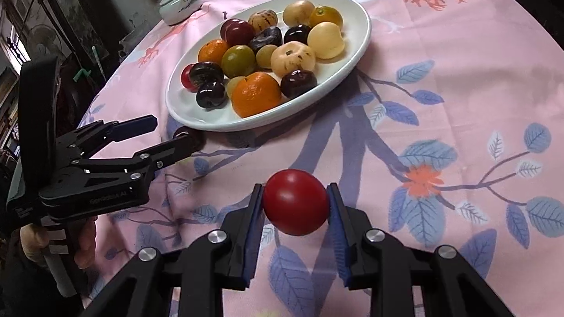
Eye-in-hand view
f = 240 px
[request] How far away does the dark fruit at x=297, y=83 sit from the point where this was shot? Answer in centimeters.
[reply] 19.8 centimeters.
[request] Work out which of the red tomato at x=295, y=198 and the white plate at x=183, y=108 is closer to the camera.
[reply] The red tomato.
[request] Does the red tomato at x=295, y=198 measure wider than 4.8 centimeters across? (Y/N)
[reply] N.
